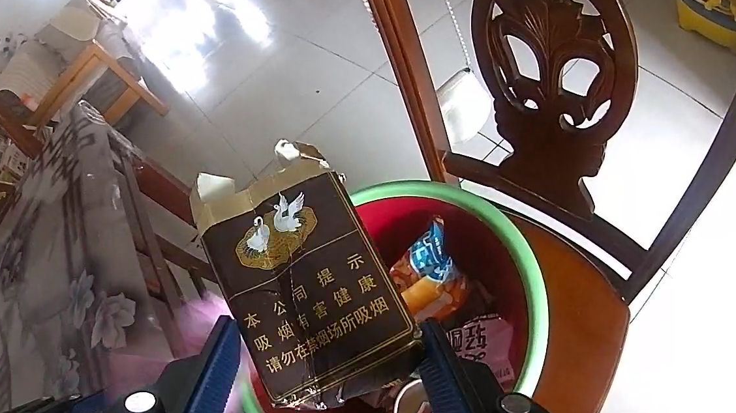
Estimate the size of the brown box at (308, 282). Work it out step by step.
True size ≈ 7.4 cm
Edges: (263, 178), (357, 395)
Size in pixels = √((357 − 263)² + (395 − 178)²) = 236 px
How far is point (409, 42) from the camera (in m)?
0.41
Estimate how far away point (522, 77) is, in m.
0.35
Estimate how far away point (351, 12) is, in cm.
171.8
